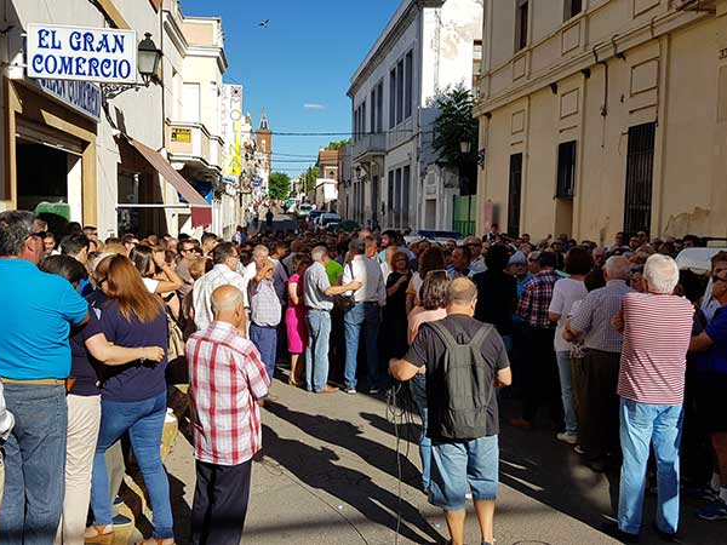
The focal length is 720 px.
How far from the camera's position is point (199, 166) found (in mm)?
23385

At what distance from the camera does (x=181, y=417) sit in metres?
6.92

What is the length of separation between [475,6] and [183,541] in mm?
29388

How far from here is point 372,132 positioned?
43841 mm

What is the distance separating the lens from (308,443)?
6.90 m

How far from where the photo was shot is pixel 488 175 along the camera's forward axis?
71.4ft

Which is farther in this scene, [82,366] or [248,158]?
[248,158]

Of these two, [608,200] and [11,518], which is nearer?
[11,518]

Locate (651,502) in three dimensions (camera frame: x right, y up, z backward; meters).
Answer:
(2.22, -1.77, -5.48)

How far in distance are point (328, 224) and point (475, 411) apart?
1354 inches

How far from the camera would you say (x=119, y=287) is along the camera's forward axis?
174 inches

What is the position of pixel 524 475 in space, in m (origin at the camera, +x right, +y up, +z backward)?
(1.36, -1.71, -6.03)

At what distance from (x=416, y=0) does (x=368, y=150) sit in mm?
12946

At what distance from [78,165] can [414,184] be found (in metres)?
20.7

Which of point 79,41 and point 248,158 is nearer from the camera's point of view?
point 79,41

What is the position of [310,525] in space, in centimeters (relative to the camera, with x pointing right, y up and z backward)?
(-37, -178, -505)

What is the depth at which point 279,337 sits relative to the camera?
11.0m

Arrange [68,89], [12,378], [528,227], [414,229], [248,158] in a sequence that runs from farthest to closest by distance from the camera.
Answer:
[248,158]
[414,229]
[528,227]
[68,89]
[12,378]

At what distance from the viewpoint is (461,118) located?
88.1 ft

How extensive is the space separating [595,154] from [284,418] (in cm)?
989

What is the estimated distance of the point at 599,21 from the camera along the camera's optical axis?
14.4 meters

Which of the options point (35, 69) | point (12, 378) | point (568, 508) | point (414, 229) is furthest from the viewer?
point (414, 229)

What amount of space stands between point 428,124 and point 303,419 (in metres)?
23.9
